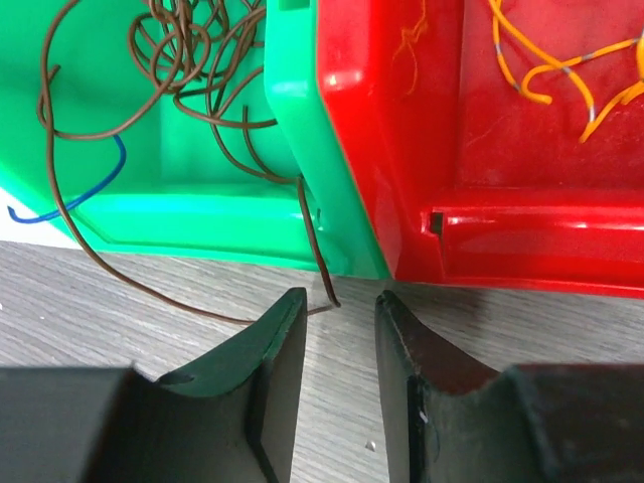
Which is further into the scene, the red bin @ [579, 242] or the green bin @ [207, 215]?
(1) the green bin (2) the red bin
1
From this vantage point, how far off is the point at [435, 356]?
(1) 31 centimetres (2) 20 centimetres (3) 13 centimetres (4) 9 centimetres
4
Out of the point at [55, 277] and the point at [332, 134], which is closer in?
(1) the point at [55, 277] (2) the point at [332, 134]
2
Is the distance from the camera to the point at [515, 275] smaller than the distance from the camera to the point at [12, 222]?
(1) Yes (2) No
1
